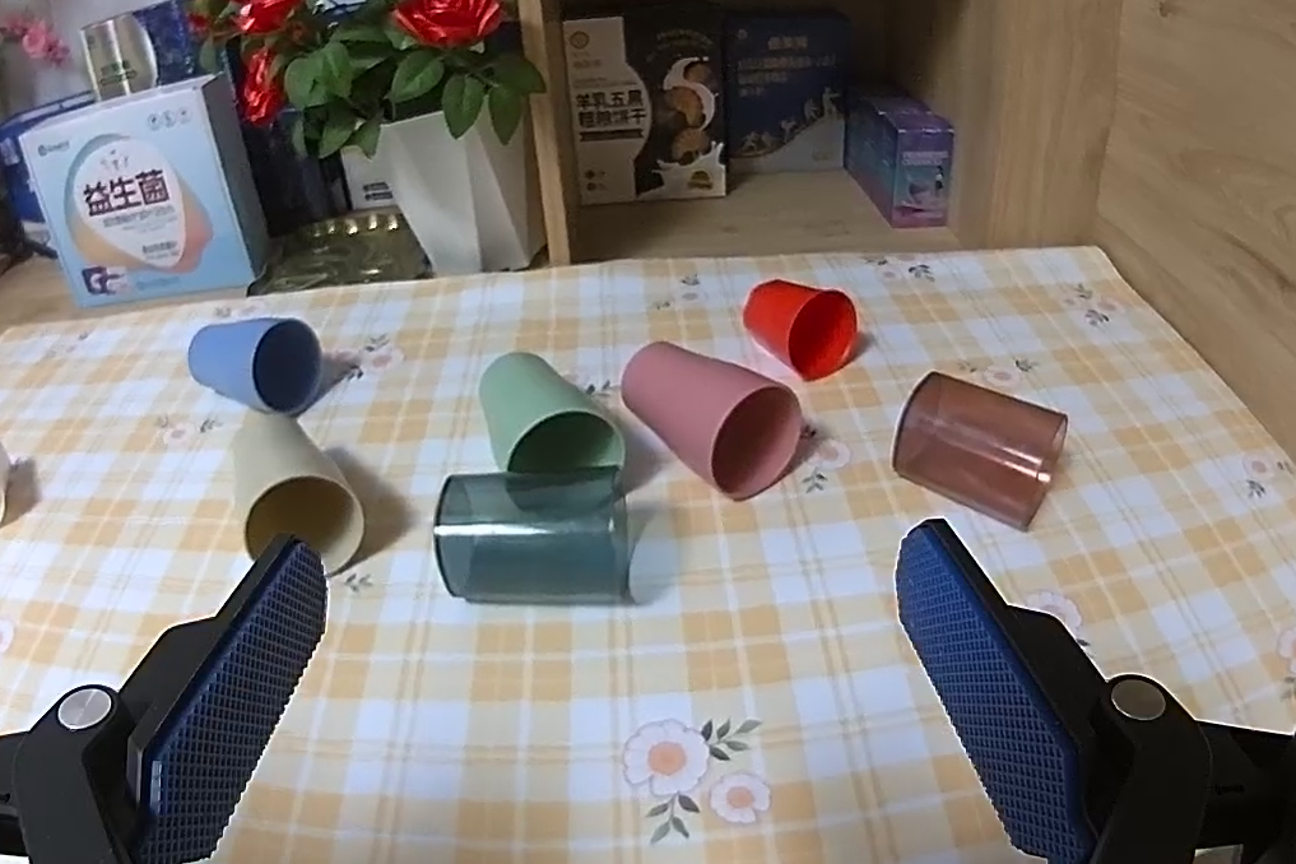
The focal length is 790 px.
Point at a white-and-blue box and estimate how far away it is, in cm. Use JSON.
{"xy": [148, 218], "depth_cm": 77.4}
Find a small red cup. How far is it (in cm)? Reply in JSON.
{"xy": [800, 325], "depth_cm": 56.8}
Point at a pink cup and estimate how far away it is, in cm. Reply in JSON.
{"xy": [711, 418], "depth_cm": 42.4}
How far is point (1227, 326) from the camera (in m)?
0.482
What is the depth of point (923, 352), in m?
0.566
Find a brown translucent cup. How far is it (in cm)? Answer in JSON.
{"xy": [978, 446], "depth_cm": 40.1}
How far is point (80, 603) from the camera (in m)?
0.398
